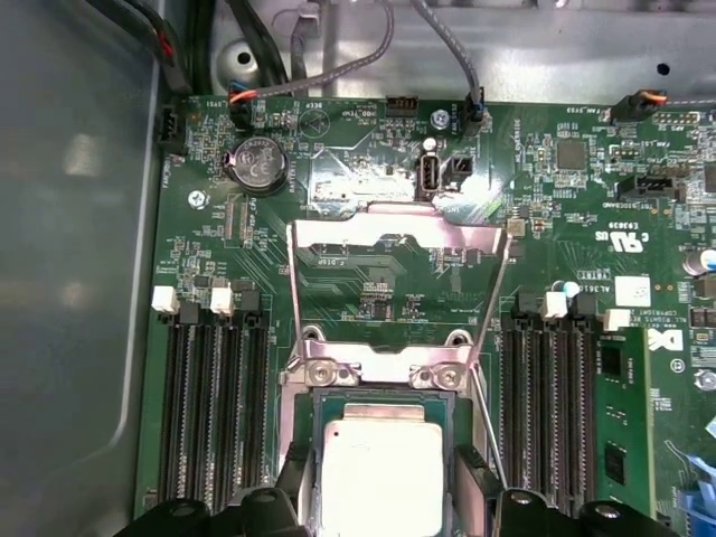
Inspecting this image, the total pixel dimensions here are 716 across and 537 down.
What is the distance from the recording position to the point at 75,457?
133 mm

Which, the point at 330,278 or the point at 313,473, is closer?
the point at 313,473

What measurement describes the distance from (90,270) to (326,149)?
9.4cm

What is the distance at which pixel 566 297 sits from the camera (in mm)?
150

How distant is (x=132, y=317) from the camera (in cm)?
16.2

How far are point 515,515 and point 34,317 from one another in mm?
127

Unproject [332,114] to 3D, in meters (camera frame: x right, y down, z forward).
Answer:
(-0.010, -0.064, 0.177)

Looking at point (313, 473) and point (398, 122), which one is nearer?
point (313, 473)

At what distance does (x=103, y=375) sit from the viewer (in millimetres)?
147

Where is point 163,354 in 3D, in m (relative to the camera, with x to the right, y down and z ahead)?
(-0.073, 0.030, 0.165)

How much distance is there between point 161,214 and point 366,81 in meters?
0.10

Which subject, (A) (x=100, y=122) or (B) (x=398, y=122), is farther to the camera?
(B) (x=398, y=122)

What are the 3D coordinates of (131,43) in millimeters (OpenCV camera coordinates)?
(-81, -82, 156)

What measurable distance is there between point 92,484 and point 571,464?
0.16 metres

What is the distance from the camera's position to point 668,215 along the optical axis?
0.562 ft

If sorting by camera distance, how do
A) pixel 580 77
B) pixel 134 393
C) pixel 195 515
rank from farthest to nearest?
pixel 580 77 → pixel 134 393 → pixel 195 515

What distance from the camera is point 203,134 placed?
0.581 feet

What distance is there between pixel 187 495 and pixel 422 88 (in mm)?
188

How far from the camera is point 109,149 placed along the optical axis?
0.479ft

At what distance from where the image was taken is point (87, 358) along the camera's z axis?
0.14 meters

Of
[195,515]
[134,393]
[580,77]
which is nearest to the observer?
[195,515]

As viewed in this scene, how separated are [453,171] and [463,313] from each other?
0.178 ft

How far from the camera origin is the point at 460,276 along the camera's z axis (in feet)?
0.56
